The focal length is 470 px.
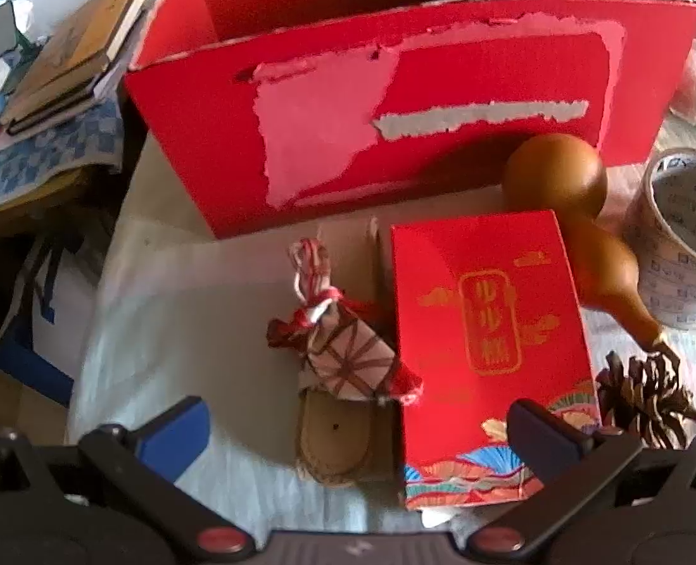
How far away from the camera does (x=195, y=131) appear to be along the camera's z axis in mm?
203

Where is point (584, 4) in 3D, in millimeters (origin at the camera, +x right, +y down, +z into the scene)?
(98, -118, 155)

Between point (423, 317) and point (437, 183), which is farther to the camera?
point (437, 183)

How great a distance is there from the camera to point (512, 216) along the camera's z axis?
19.0 cm

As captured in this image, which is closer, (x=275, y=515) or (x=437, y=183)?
(x=275, y=515)

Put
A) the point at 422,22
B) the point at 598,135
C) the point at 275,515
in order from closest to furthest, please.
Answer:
the point at 422,22 → the point at 275,515 → the point at 598,135

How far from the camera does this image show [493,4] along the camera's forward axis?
158 mm

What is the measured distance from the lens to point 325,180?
245 millimetres

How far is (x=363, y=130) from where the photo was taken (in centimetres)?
21.6

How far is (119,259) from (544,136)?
0.268m

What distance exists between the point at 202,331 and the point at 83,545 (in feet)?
0.681

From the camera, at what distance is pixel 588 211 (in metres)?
0.196

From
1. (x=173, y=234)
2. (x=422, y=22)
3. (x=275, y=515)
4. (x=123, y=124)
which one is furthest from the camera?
(x=123, y=124)

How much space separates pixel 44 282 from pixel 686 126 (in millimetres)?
997

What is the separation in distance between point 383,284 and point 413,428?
70mm

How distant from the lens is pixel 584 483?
2.73 inches

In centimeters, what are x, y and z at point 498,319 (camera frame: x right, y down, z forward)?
(5.5, 1.3, 16.8)

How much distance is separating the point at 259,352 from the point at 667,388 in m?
0.193

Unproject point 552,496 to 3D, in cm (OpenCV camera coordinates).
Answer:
(3.4, 3.6, 6.8)

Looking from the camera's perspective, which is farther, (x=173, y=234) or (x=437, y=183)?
(x=173, y=234)

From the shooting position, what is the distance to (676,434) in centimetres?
14.4

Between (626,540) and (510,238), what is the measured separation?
5.76 inches

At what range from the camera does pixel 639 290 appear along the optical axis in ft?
0.621
